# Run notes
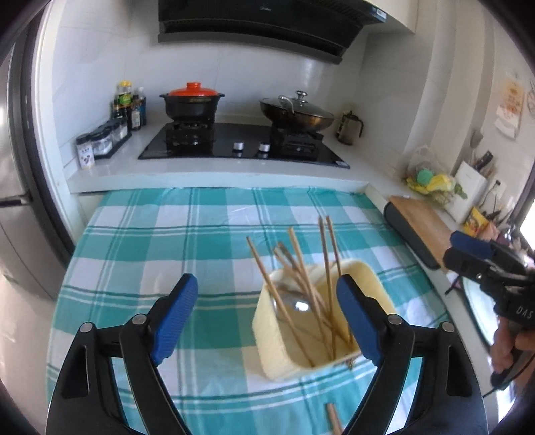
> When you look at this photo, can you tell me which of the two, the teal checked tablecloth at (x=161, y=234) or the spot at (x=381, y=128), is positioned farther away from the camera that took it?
the spot at (x=381, y=128)
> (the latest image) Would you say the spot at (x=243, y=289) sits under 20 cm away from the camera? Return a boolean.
false
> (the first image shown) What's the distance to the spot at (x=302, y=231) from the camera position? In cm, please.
49.6 cm
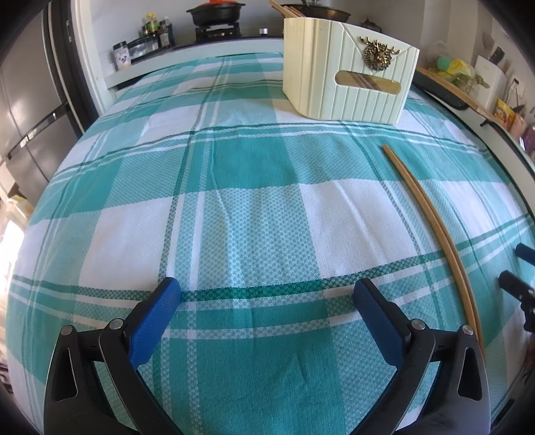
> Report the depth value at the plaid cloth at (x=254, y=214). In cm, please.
13.9 cm
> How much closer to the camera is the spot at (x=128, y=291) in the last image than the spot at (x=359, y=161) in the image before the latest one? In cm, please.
74.7 cm
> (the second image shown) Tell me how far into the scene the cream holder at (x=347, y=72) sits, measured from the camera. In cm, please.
16.9 cm
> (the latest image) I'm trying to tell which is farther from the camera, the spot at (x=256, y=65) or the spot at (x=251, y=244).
the spot at (x=256, y=65)
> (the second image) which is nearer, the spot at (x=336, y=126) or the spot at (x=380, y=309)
the spot at (x=380, y=309)
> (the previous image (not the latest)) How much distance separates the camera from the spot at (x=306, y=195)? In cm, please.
62.1 cm
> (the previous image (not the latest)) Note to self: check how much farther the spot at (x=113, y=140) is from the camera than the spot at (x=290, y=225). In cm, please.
7.5 cm
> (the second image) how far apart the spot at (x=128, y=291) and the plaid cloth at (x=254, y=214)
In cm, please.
10.1 cm
